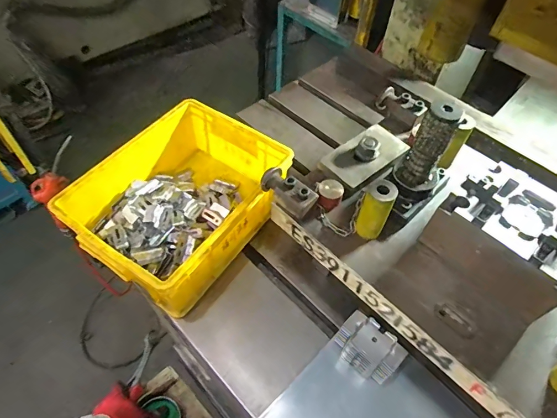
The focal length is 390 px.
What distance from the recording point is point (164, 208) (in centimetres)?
68.0

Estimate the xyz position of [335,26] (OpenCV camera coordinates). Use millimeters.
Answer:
(214, -685, 1446)

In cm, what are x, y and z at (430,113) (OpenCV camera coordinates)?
(19.9, -12.5, 50.4)

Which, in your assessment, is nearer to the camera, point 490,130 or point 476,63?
point 490,130

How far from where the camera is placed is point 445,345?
19.48 inches

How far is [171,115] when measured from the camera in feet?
2.486

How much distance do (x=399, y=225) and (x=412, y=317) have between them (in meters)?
0.152

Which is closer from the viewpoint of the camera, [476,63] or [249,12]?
[476,63]

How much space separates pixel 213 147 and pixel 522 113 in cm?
88.0

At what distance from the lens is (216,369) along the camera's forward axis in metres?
0.597

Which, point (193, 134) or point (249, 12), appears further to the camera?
point (249, 12)

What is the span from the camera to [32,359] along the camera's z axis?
1690 mm

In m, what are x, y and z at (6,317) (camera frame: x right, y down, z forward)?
(-1.214, 0.484, 1.721)

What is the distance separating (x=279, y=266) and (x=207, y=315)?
0.542ft

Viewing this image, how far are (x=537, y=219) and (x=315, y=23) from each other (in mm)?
1206

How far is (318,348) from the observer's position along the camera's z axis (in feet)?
2.036

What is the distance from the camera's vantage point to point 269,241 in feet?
2.508

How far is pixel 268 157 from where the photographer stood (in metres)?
0.734

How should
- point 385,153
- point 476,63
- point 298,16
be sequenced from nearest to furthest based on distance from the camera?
1. point 385,153
2. point 476,63
3. point 298,16

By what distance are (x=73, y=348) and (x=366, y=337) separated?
1.652m

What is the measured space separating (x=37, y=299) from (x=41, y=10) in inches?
64.47

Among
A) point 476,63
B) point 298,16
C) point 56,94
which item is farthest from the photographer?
point 56,94

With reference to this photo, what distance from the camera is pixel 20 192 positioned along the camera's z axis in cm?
187.4
